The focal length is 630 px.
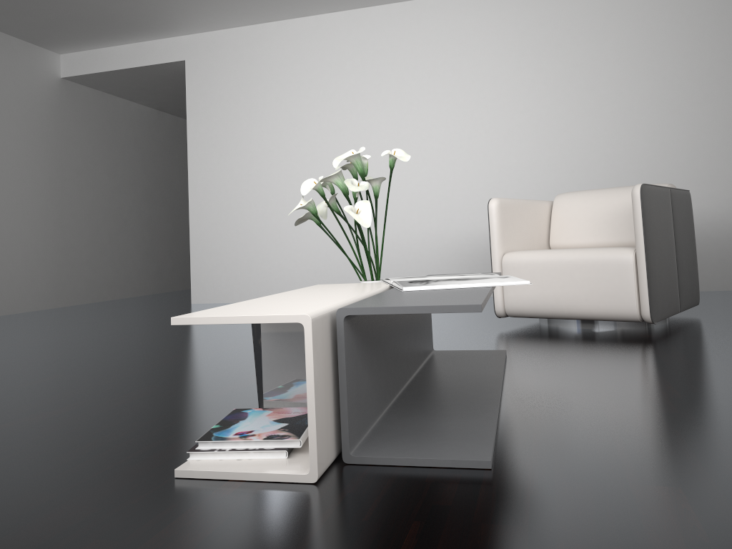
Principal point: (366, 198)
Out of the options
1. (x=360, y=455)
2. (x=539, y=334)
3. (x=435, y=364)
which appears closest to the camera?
(x=360, y=455)

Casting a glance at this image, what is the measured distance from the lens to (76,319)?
4.71 meters

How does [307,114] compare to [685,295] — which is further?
[307,114]

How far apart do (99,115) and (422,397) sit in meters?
6.06

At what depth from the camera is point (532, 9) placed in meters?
5.05

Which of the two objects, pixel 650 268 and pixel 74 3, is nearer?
pixel 650 268

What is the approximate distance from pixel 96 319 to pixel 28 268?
156 centimetres

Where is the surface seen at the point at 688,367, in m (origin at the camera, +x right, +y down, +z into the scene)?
(1.04, 0.55, 2.03)

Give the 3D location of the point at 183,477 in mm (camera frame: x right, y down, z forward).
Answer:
(-360, 550, 1242)

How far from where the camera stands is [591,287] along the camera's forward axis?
2853 millimetres

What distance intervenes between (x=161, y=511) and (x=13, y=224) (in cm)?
531

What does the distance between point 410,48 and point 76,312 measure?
3.61 metres

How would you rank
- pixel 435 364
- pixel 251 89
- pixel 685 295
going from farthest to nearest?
pixel 251 89 → pixel 685 295 → pixel 435 364

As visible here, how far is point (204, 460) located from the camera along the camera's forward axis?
1294 mm

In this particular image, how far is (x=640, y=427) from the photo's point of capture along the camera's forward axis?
56.2 inches

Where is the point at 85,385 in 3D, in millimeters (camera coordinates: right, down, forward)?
(-986, 656, 2213)

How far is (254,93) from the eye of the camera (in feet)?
18.6

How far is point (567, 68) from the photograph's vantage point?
16.2ft

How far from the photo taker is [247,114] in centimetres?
568

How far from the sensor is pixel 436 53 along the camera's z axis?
5240 mm

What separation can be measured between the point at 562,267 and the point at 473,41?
2740 mm

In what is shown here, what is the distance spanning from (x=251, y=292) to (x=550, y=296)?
3228 mm

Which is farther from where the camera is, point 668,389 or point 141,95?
point 141,95
